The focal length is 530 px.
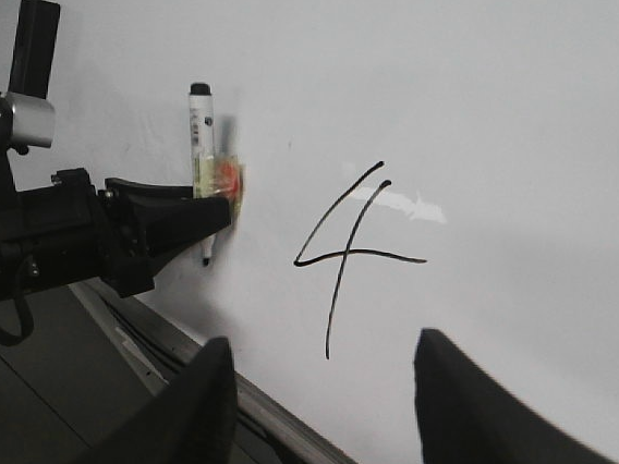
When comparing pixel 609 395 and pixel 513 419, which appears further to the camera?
pixel 609 395

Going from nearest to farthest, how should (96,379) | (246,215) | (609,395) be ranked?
(609,395) → (246,215) → (96,379)

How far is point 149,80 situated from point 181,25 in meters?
0.062

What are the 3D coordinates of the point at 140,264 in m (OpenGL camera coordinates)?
(-0.100, -0.019, -0.320)

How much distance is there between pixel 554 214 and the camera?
0.242 m

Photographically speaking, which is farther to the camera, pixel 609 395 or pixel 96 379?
pixel 96 379

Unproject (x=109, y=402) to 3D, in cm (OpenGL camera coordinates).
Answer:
(-45.7, -39.0, -124.8)

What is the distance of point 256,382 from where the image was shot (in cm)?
38.1

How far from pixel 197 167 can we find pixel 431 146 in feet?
0.550

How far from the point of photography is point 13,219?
0.998ft

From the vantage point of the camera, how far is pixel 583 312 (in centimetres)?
23.2

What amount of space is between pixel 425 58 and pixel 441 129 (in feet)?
0.137

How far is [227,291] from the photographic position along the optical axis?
0.409m

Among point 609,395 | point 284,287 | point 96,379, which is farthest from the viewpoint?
point 96,379

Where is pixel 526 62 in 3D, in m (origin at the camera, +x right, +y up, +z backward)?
(0.104, 0.081, -0.252)

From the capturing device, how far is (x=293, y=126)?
36.2 cm

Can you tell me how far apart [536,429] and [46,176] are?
67.6 cm

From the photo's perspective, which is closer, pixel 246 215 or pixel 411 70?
pixel 411 70

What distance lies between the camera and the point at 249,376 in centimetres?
38.7

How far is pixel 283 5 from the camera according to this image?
1.222 ft

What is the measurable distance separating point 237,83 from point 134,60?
163mm

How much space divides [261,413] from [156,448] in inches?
12.30

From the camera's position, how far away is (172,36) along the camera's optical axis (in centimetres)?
46.9
